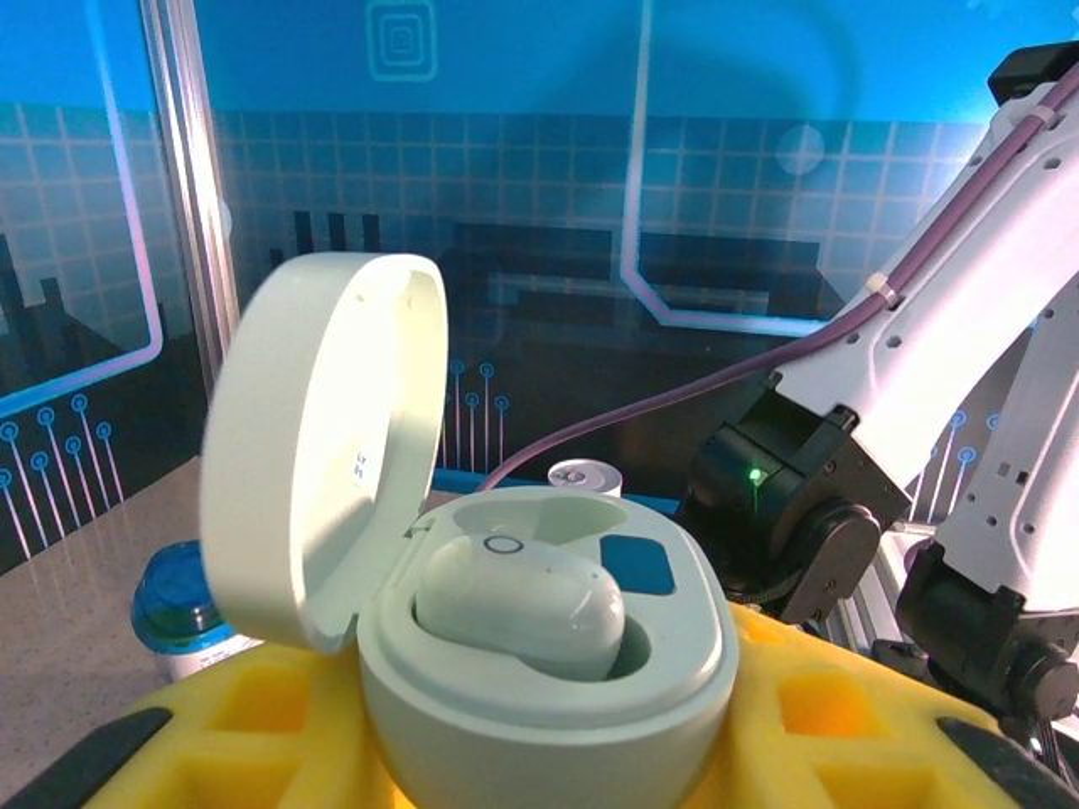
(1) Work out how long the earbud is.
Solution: 2.1 cm
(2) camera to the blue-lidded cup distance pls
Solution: 39.9 cm
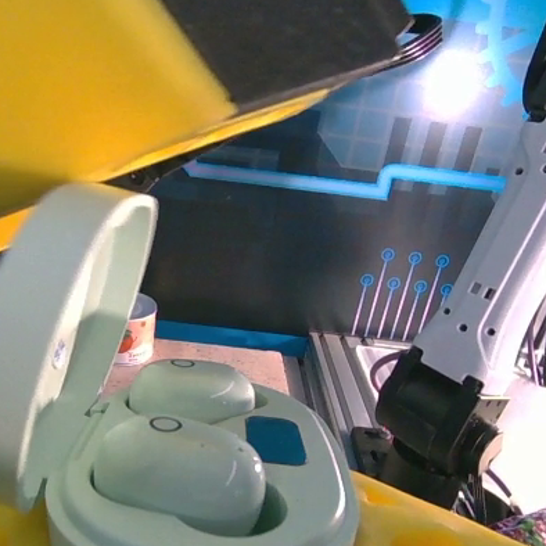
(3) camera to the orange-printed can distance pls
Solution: 62.9 cm
